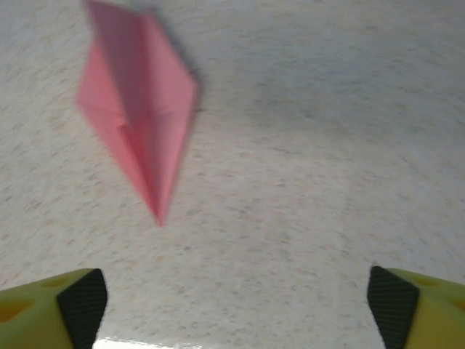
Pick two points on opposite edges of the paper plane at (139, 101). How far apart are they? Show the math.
True size: about 10.6 cm
Edges: (95, 131), (187, 70)
Size in the image = sqrt((187 - 95)^2 + (131 - 70)^2) = 110 px
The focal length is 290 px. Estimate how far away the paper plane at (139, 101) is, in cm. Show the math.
Distance = focal length * true size / size in the image = 290 * 10.6 / 110 = 27.9 cm
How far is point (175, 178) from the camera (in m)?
0.263
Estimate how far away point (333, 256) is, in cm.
25.0
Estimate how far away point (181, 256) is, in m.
0.255
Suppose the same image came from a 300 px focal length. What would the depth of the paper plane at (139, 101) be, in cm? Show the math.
Distance = focal length * true size / size in the image = 300 * 10.6 / 110 = 28.9 cm
